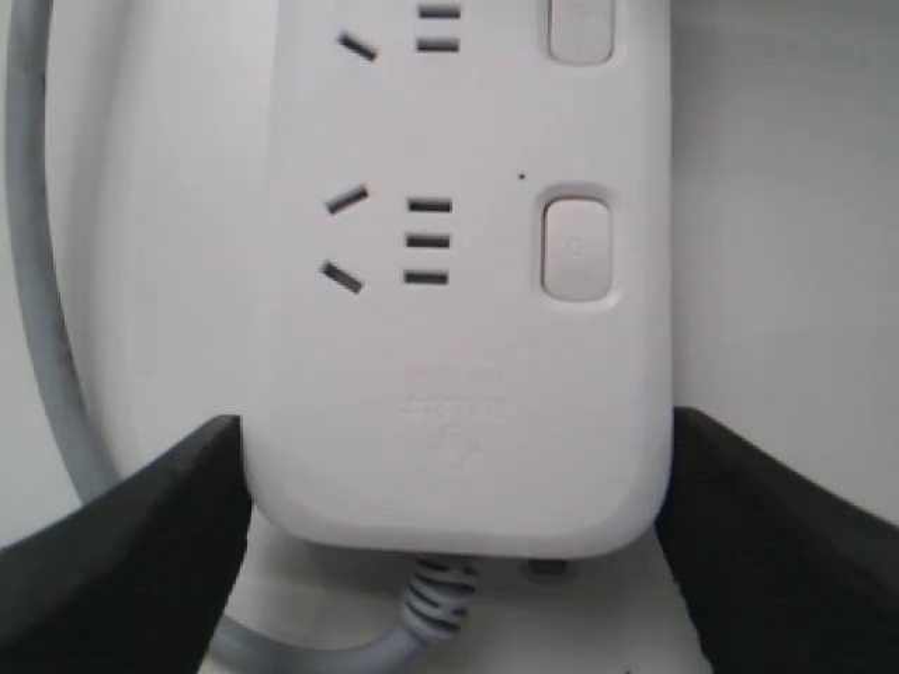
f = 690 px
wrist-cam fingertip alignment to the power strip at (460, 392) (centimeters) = right by 0.0 / up by 2.1
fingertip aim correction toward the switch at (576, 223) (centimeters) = right by 2.0 / up by 4.5
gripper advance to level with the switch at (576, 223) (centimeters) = 1.0
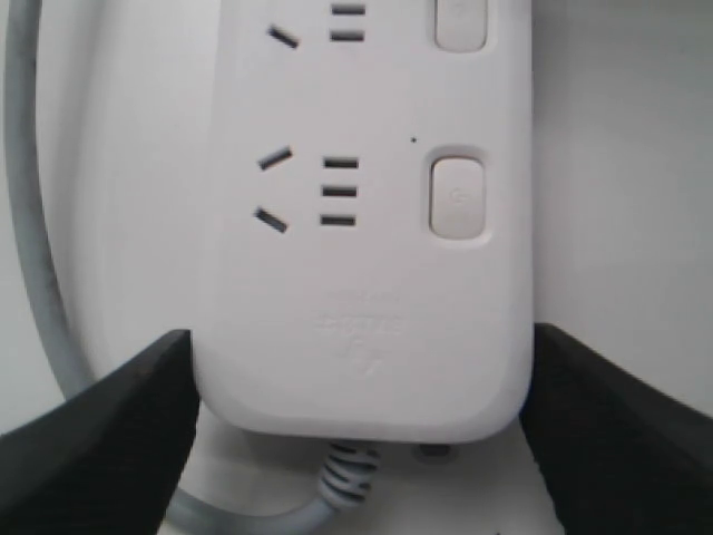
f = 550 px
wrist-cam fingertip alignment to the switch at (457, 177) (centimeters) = right by 2.0 / up by 4.5
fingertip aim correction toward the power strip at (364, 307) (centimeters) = right by 0.0 / up by 2.1
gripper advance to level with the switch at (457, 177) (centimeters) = 1.0
